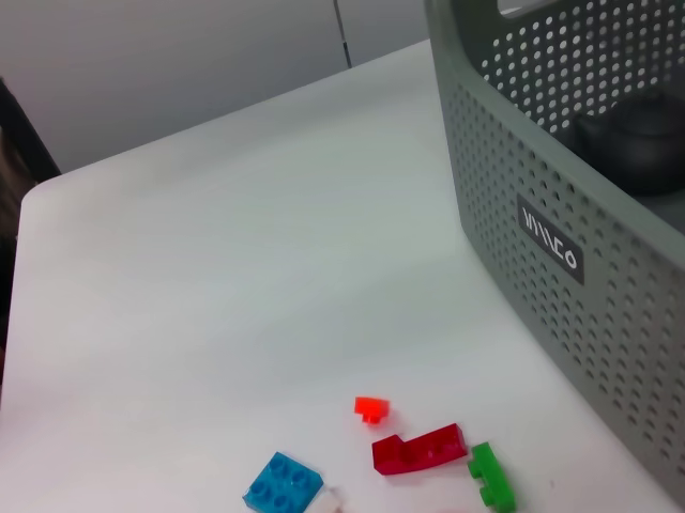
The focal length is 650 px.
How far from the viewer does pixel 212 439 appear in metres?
0.395

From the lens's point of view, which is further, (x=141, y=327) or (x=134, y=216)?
(x=134, y=216)

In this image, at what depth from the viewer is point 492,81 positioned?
0.444m

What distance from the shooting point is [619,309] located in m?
0.274

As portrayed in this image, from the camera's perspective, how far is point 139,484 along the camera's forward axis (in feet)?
1.258

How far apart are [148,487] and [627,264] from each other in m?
0.290

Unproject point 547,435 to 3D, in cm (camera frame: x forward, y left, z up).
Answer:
(34.8, -10.6, -9.4)

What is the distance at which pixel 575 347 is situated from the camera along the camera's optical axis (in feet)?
1.083

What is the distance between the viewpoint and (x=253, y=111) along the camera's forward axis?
69.2 centimetres

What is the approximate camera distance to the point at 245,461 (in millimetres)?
379

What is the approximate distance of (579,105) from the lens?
0.481 metres

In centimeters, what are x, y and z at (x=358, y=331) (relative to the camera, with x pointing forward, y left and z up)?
(43.2, -0.6, -4.8)

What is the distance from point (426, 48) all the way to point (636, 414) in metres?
0.511

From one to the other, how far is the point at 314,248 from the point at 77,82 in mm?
427

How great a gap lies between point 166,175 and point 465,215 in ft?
1.071

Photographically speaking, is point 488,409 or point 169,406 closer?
point 488,409

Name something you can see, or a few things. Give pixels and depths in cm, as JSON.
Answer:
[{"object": "small red block", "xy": [371, 408], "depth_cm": 37.1}]

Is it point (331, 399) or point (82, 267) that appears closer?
point (331, 399)
